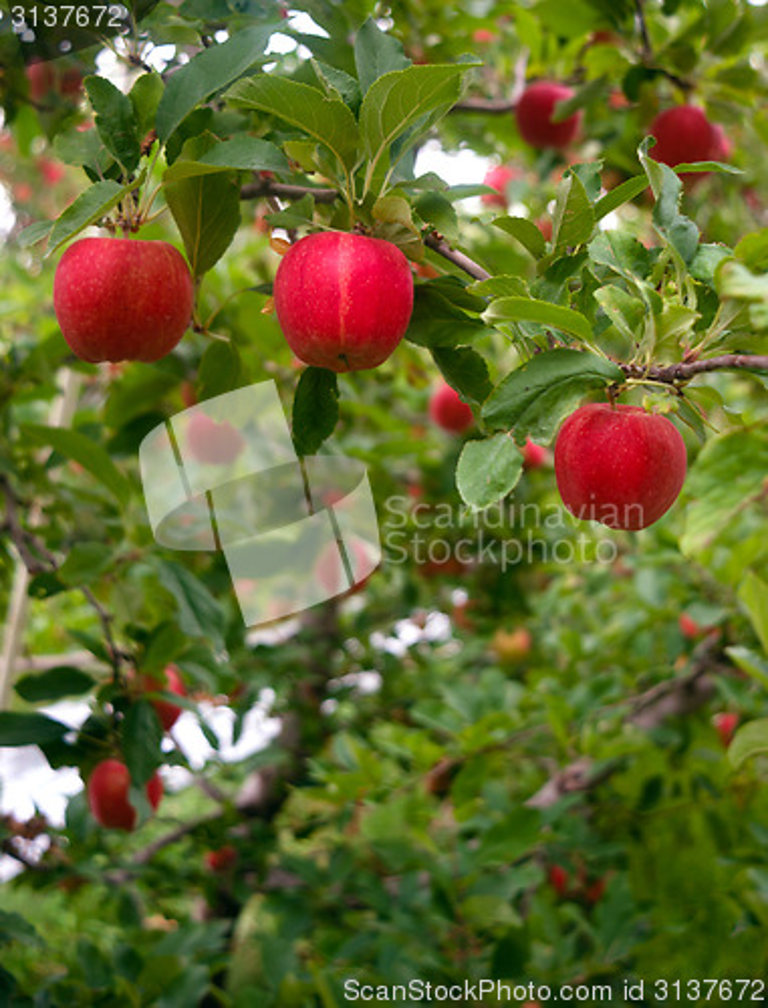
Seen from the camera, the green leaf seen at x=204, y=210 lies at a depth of 82.9cm.
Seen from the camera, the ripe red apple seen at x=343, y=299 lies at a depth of 76.9cm.
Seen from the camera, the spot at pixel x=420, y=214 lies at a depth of 80.8cm.
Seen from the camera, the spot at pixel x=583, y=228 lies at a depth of 77.8cm.
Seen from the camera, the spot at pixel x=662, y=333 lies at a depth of 74.8cm.
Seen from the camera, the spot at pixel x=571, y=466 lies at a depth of 79.6cm.
